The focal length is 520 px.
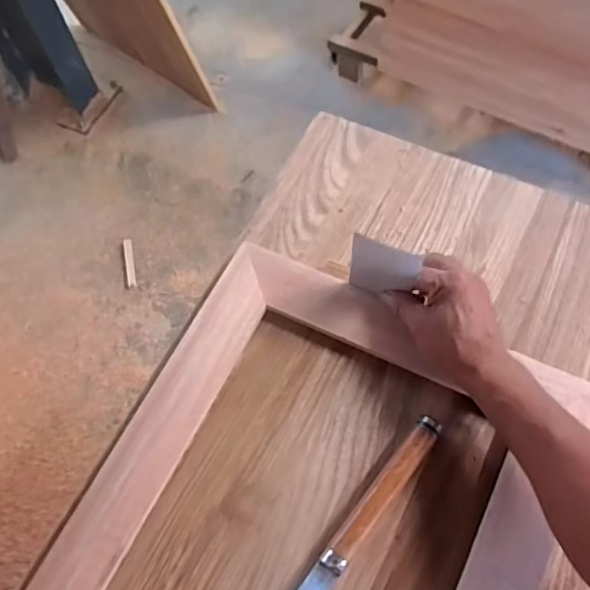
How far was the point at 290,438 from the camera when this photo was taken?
50.4 cm

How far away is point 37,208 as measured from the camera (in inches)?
69.53

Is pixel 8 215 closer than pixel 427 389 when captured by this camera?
No

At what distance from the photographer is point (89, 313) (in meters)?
1.585

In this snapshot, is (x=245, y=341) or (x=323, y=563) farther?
(x=245, y=341)

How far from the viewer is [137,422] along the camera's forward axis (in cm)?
49.7

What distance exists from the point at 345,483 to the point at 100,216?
1499mm

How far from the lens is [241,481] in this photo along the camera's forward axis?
483mm

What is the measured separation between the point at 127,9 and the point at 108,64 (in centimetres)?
30.7

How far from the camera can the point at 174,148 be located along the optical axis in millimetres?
1877

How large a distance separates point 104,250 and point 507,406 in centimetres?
150.9

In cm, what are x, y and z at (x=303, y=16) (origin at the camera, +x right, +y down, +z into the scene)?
(3.2, -102.1, 217.5)

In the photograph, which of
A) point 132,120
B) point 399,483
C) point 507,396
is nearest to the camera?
point 507,396

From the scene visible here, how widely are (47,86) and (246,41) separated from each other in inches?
29.50

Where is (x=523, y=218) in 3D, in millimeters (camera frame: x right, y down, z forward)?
(257, -79, 613)

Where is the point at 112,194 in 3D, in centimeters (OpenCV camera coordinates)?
(-60.2, -31.1, 180.3)

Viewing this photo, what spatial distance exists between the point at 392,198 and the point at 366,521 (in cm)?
36.8

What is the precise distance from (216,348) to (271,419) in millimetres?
94

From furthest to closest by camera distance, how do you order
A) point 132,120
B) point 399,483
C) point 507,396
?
1. point 132,120
2. point 399,483
3. point 507,396

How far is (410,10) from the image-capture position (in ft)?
5.527

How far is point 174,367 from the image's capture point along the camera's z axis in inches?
20.75

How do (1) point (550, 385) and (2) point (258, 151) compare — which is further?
(2) point (258, 151)

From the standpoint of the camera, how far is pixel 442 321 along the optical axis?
0.466m
